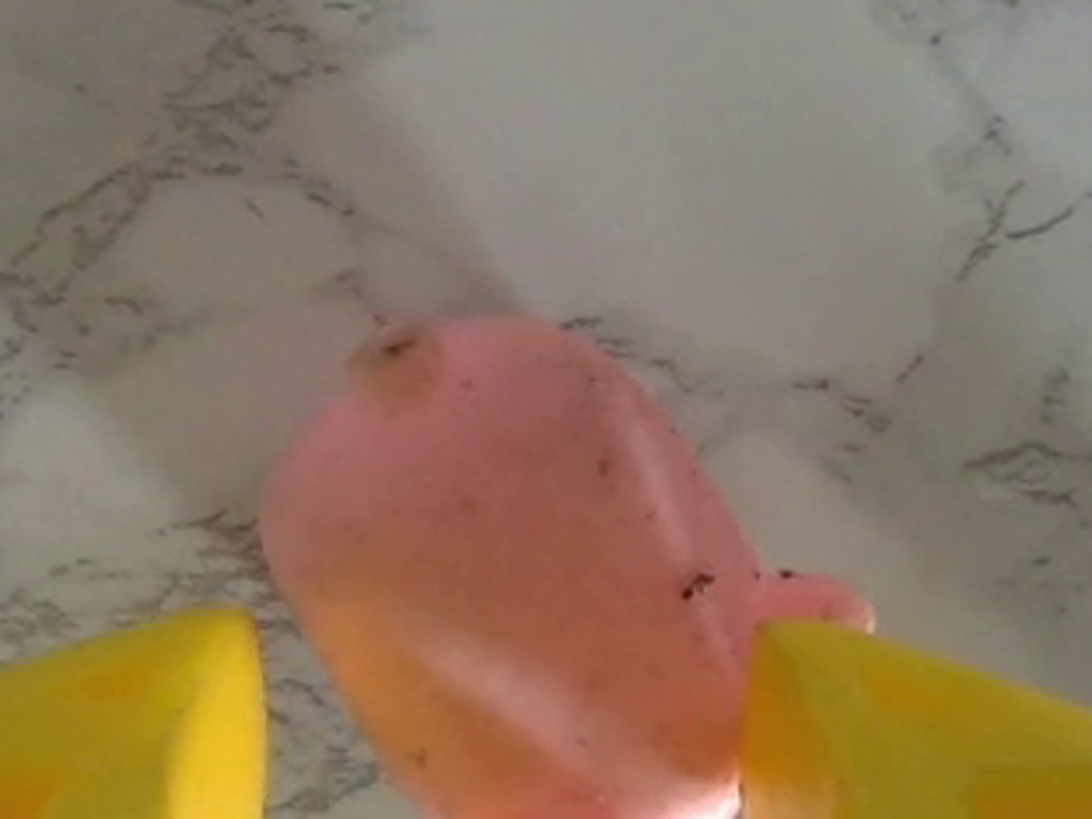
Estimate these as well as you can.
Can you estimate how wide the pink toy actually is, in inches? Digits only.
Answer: 1.5
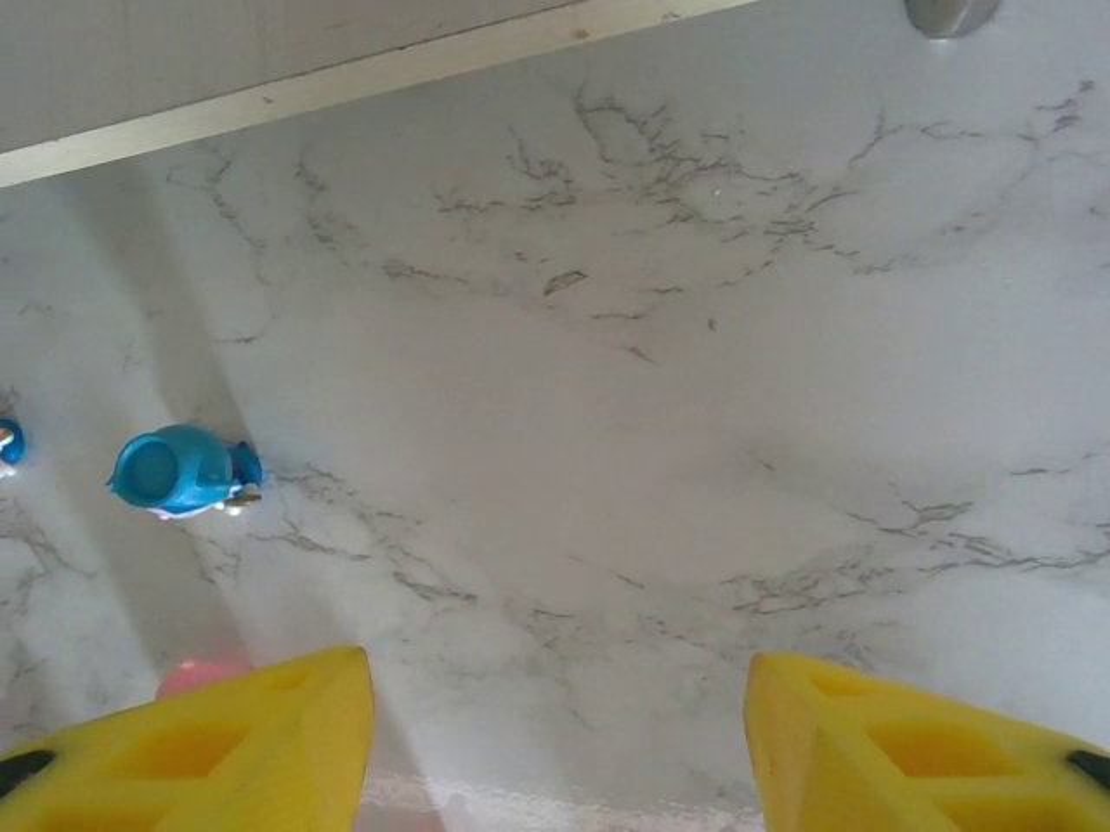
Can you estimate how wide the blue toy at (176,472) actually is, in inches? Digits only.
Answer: 1.1
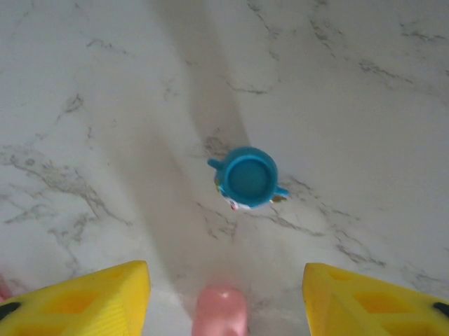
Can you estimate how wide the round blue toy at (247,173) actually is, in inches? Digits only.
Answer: 1.0
